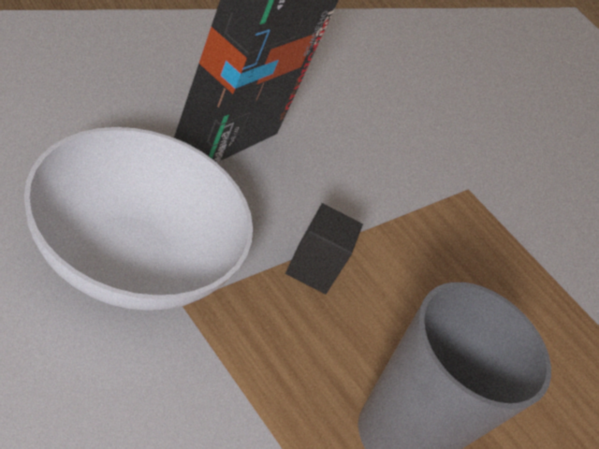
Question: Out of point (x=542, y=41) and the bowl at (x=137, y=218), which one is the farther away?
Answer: Point (x=542, y=41)

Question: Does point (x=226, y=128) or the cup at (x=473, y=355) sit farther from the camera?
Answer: Point (x=226, y=128)

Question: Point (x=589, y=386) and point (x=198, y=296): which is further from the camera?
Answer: Point (x=589, y=386)

